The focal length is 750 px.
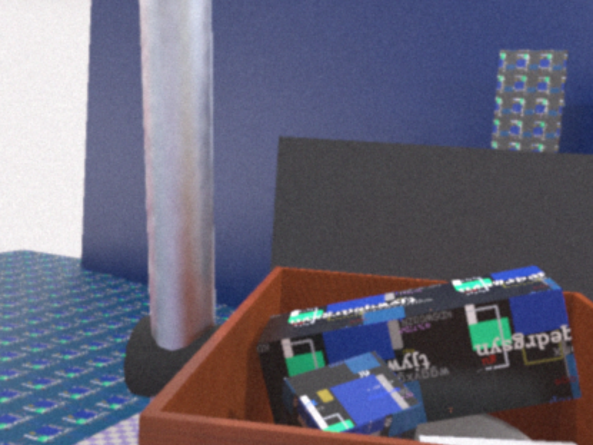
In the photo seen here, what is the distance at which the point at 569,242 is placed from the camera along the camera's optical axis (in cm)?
86.5

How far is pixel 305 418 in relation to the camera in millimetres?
423

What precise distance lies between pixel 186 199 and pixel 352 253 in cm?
53.6

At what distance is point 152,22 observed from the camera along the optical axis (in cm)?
43.5

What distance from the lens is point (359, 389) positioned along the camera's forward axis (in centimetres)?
43.6

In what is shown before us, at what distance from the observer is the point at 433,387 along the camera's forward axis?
1.617ft

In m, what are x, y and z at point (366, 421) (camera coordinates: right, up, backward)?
(0.039, -0.110, -0.415)

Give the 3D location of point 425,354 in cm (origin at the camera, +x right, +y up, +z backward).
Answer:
(8.4, -8.6, -49.0)

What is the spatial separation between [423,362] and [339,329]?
59 mm

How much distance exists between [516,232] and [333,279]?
1.073ft

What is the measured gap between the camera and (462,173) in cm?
90.9

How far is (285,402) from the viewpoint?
44.6 centimetres

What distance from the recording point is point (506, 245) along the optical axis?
894mm
